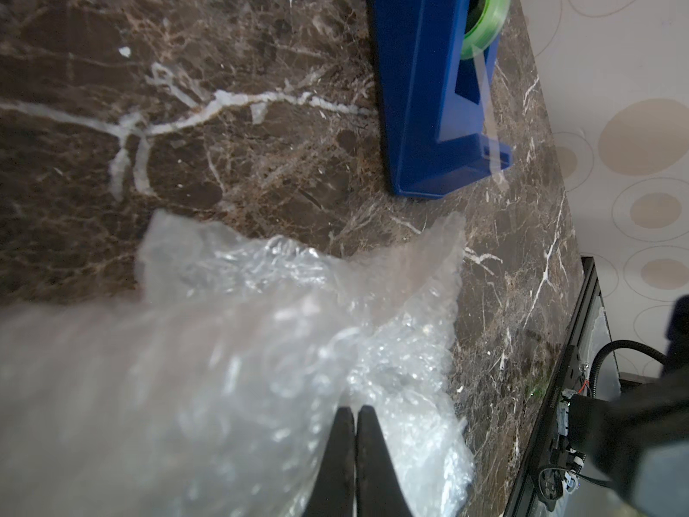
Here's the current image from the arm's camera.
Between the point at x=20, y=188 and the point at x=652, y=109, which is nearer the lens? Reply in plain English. Looks like the point at x=20, y=188.
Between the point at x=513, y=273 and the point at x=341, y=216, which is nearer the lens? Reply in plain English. Looks like the point at x=341, y=216.
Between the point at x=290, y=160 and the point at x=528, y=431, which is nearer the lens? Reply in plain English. Looks like the point at x=290, y=160.
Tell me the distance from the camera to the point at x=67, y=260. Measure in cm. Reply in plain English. Depth: 10.6 cm.
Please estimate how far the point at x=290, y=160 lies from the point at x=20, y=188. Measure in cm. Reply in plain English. Straight line: 10.4 cm.
